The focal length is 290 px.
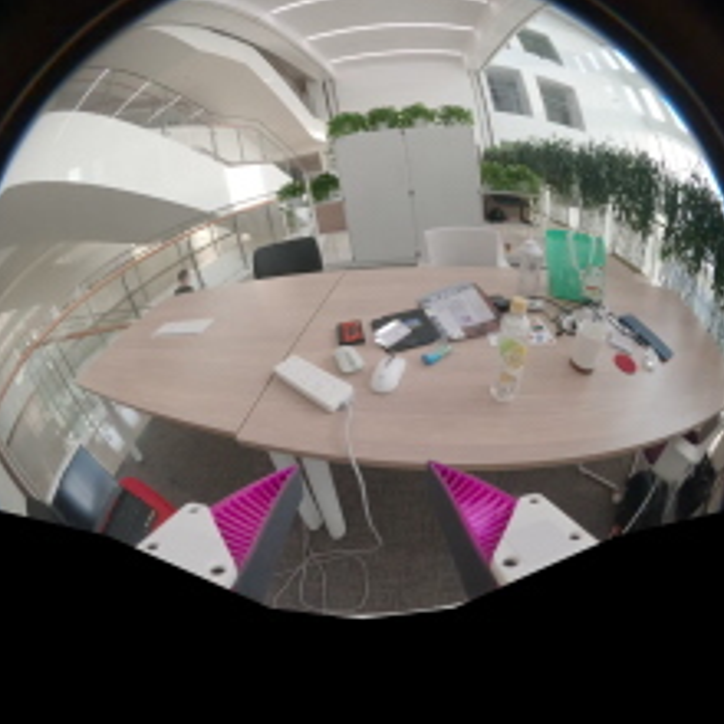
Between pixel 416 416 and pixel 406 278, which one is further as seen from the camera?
pixel 406 278

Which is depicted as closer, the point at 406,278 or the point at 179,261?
the point at 406,278

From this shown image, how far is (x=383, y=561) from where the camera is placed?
0.938m

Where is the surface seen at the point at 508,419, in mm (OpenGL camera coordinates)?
(295, -117, -520)

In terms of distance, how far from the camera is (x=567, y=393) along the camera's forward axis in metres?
0.532

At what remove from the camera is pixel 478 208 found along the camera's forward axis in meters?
2.668

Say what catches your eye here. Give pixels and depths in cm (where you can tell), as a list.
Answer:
- laptop [416, 324]: 84.2 cm
- green translucent container [574, 264]: 75.9 cm
- cable [330, 551]
- white keyboard [314, 383]: 66.0 cm
- long wooden table [225, 360]: 86.5 cm

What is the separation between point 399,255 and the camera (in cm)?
315.8

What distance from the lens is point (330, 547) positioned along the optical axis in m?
1.012

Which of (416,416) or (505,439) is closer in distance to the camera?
(505,439)

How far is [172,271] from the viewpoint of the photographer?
2.991 metres

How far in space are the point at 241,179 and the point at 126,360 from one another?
4123 mm

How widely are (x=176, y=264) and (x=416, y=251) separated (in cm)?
305.4

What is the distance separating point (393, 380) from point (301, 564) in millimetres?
913

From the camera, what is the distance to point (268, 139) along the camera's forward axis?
440.9 cm

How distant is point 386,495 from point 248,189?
4902 mm

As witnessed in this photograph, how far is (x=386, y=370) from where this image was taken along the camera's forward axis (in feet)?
2.150

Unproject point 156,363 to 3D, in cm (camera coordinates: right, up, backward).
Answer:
(-82.4, -1.0, -93.7)
